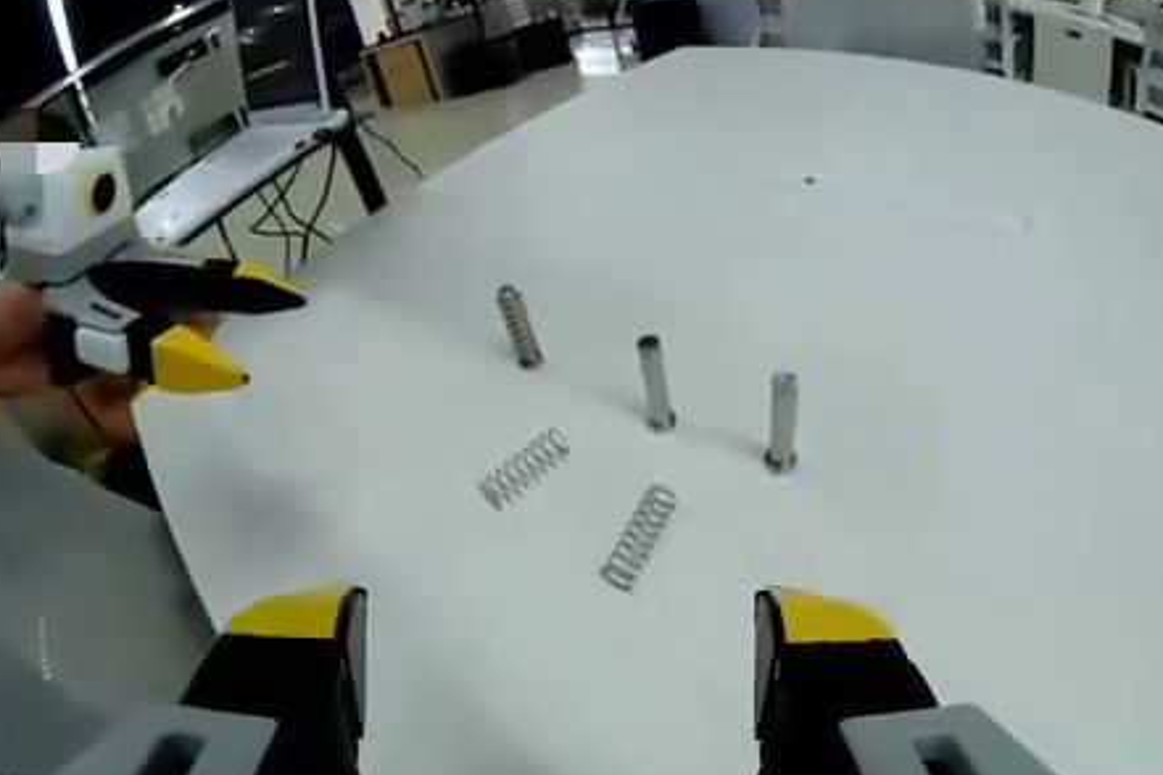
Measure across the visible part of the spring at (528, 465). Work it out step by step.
Physical size: about 5.6 cm
Opposite edges: (486, 499), (565, 437)
Size in the image = sqrt((565 - 486)^2 + (499 - 437)^2) = 100 px
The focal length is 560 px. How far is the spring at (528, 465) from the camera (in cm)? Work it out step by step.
Distance = focal length * physical size / size in the image = 560 * 5.6 / 100 = 31.4 cm
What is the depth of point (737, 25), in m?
3.670
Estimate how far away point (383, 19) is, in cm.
506.8
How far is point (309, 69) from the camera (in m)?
0.503
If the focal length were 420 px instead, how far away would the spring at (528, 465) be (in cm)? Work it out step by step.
Distance = focal length * physical size / size in the image = 420 * 5.6 / 100 = 23.5 cm
